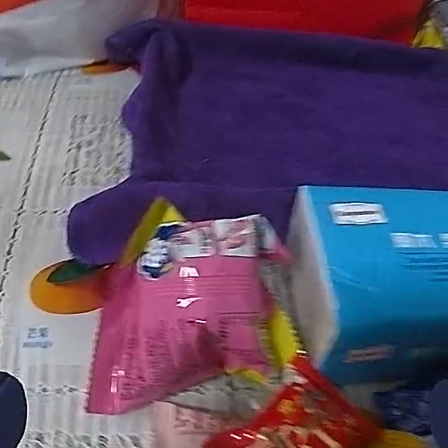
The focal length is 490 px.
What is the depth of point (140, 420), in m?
0.217
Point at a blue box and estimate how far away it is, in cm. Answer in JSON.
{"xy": [399, 279], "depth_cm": 21.4}
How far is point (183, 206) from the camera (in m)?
0.269
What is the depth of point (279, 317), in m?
0.230
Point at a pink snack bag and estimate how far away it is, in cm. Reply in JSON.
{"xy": [187, 311], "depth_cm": 19.6}
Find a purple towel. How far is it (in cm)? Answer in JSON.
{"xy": [235, 116], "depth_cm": 37.0}
